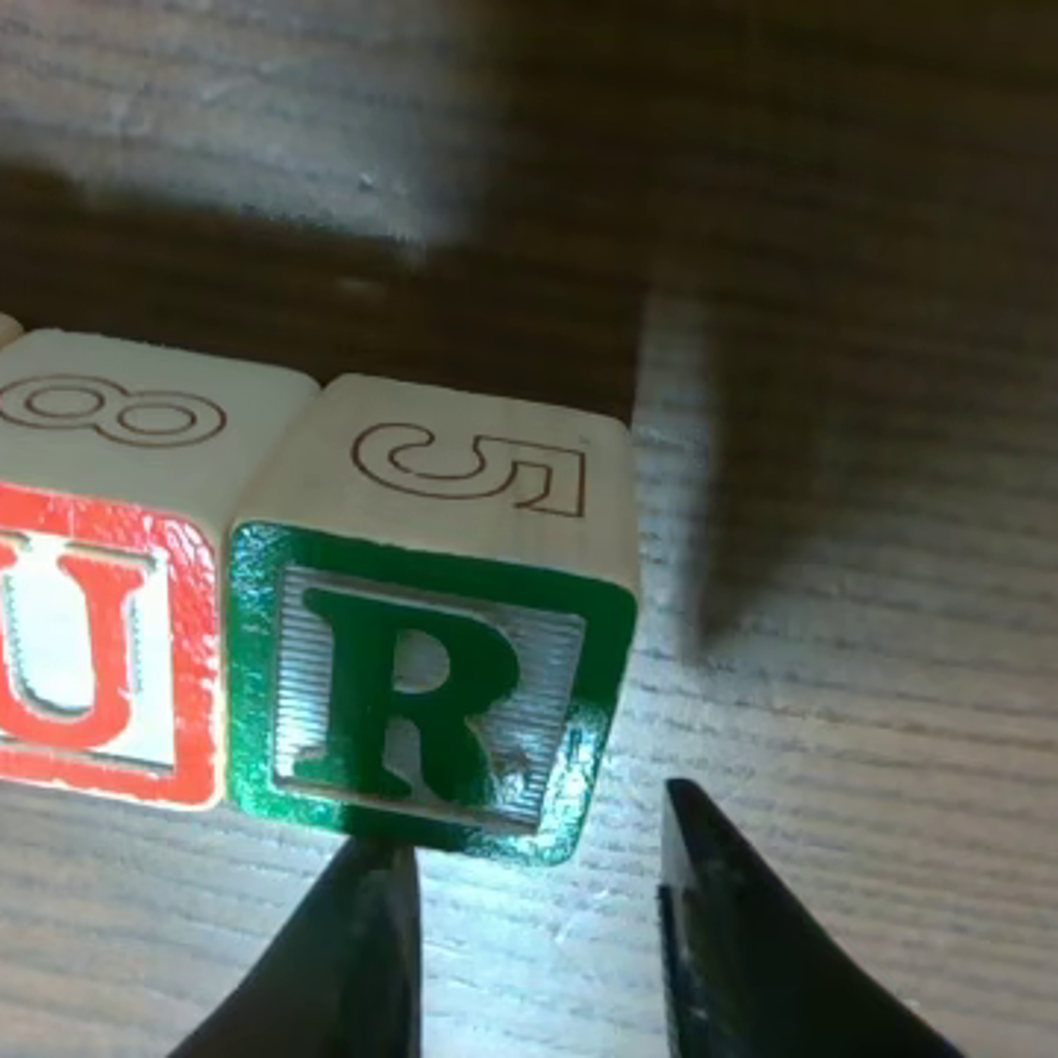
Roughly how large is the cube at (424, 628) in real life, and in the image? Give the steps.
Real size: about 4.0 cm
Edge pixels: (388, 836), (465, 396)
Size in pixels = sqrt((465 - 388)^2 + (836 - 396)^2) = 447 px
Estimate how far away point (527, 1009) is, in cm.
13.9
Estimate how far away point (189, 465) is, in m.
0.074
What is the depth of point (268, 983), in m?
0.063
